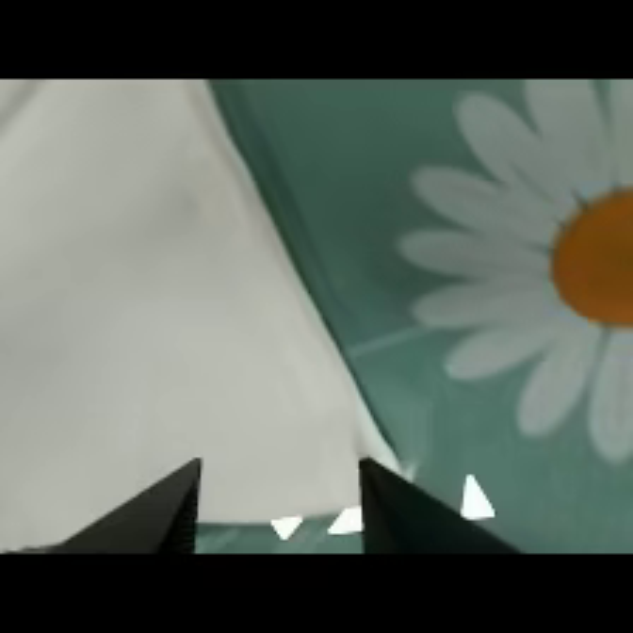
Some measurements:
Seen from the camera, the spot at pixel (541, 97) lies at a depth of 15.8 centimetres.
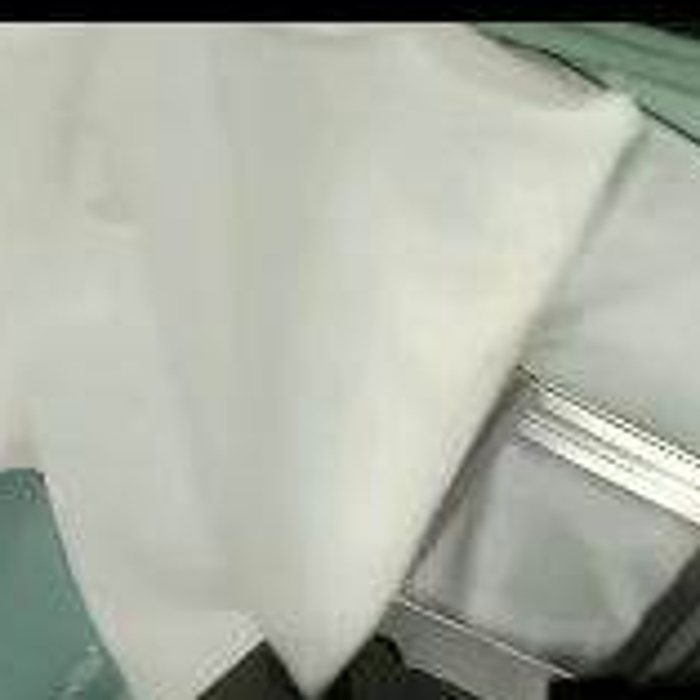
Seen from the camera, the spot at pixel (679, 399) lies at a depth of 42.5 centimetres.
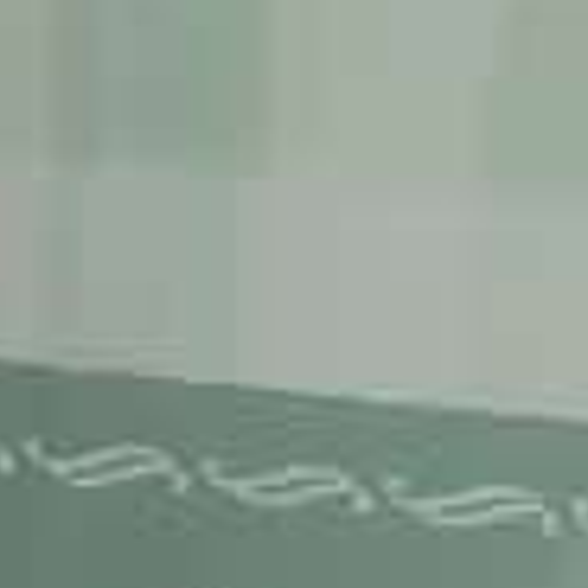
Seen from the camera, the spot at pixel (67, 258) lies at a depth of 28.2 centimetres.
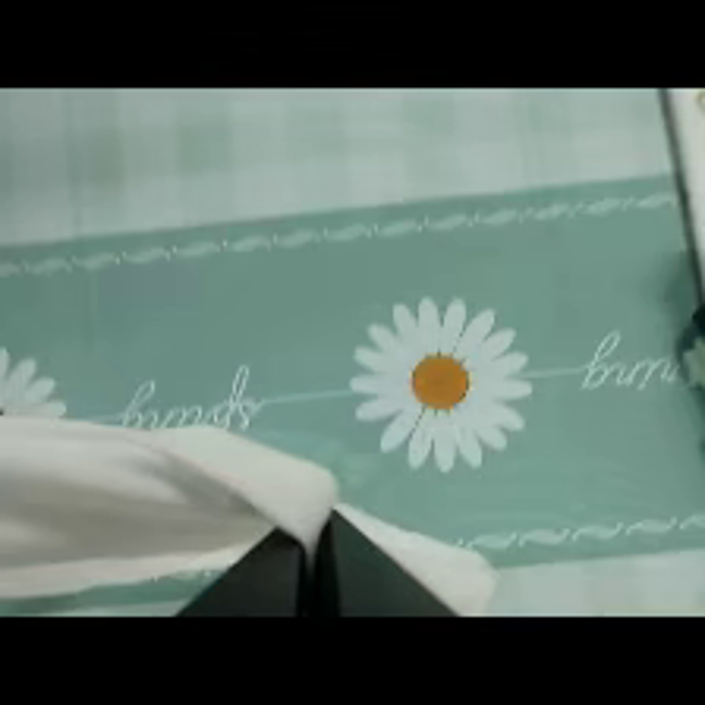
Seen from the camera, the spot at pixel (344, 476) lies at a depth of 50.9 centimetres.
